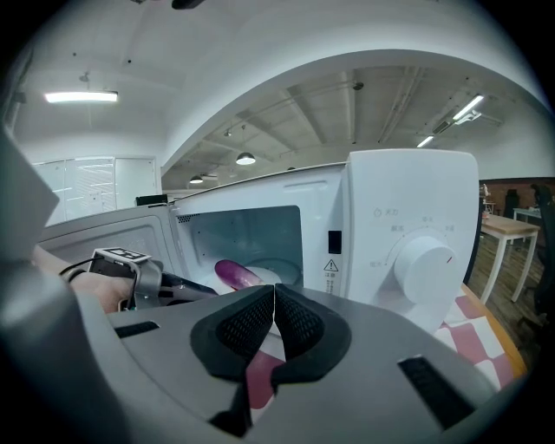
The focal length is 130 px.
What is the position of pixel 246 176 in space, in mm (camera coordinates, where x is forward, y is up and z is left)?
(6086, 2077, 1496)

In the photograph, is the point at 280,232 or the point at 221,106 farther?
the point at 221,106

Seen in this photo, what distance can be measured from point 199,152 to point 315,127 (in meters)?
4.240

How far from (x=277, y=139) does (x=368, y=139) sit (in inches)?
140.26

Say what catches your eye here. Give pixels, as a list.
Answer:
- open microwave [408,208]

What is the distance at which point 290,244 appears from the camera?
0.404 m

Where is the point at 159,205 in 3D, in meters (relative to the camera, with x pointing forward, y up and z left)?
(0.230, 0.029, 0.258)

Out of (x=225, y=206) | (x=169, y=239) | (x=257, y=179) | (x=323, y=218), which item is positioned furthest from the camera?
(x=169, y=239)

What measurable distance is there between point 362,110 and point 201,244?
4824mm

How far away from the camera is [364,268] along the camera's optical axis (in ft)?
0.253

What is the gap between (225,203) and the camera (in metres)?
0.169

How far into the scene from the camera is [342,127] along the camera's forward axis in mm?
3742

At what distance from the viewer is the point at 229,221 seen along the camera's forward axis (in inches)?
16.74

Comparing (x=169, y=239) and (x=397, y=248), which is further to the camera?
(x=169, y=239)

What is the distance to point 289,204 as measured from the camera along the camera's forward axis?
130mm

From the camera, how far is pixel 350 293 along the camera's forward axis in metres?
0.084

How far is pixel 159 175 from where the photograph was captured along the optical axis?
236.7cm

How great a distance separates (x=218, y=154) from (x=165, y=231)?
5.501 m
